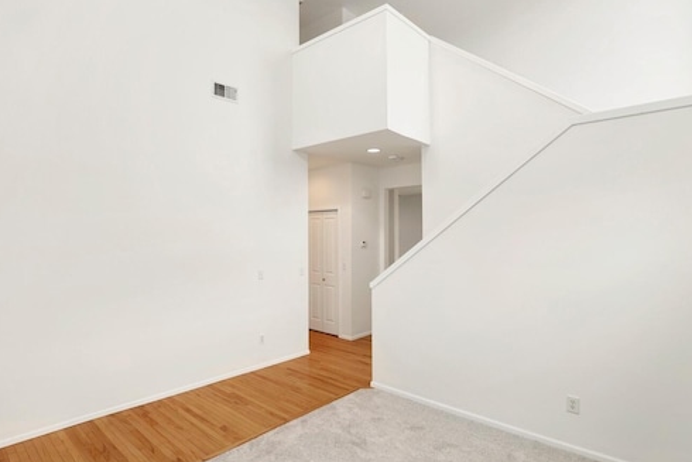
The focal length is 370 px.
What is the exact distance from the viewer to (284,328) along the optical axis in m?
4.65

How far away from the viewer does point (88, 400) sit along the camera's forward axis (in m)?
2.92

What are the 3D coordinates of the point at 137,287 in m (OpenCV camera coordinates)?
(-1.97, 0.53, 3.26)

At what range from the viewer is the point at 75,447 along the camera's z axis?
8.22 ft

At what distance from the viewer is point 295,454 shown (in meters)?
2.51

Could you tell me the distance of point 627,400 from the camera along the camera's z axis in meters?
2.52

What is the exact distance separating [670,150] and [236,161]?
11.9 ft

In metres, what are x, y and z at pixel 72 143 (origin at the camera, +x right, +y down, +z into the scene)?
(-2.28, -0.73, 2.89)

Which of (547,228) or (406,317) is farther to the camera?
(406,317)

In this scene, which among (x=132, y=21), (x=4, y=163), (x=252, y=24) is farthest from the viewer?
(x=252, y=24)

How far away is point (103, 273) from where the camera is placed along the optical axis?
9.97 ft

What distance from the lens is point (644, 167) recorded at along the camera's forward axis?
2.51 m

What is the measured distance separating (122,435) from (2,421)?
86 centimetres

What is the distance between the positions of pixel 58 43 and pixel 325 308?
477 cm

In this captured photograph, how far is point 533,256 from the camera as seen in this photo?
2879mm

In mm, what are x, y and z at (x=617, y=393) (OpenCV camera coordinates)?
(1740, 1063, 2544)

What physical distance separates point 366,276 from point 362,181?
5.01 ft

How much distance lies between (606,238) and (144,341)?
150 inches

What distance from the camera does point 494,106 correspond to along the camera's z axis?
4.33m

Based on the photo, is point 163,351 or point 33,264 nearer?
point 33,264

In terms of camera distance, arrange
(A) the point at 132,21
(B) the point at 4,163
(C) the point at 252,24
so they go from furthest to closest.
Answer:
(C) the point at 252,24
(A) the point at 132,21
(B) the point at 4,163

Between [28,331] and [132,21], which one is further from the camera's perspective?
[132,21]

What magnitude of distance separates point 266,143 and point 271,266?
1.50 meters
